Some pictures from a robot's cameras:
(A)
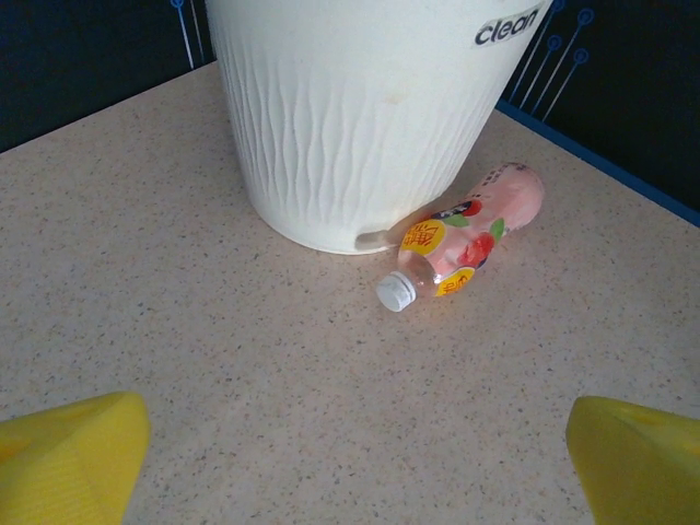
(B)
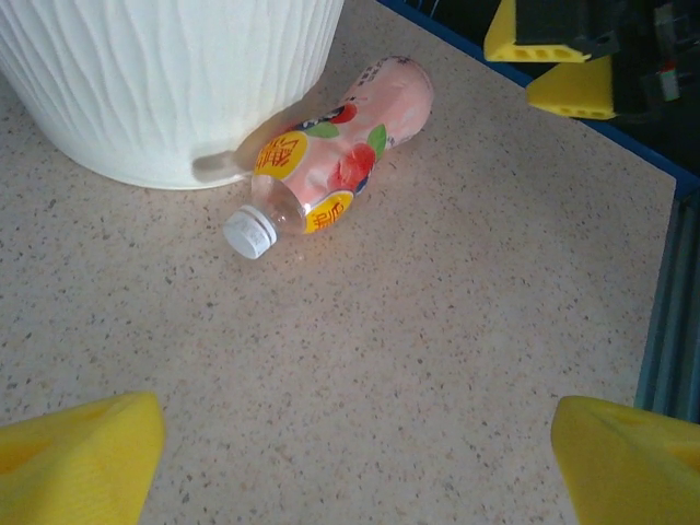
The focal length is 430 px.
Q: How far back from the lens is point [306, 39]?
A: About 25.5 centimeters
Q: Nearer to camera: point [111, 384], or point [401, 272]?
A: Point [111, 384]
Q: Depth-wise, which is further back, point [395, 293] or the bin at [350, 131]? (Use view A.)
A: Point [395, 293]
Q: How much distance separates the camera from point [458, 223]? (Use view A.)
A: About 37.2 centimeters
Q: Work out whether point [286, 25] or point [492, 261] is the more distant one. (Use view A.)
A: Point [492, 261]
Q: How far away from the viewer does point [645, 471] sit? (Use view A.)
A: About 7.0 centimeters
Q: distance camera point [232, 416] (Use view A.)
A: About 32.4 centimeters
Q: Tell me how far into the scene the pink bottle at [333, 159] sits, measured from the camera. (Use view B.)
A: About 27.3 centimeters
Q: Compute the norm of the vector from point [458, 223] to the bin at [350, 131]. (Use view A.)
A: About 14.1 centimeters
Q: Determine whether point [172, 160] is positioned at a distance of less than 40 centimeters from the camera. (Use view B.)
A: Yes
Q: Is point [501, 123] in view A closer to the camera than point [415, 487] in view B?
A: No
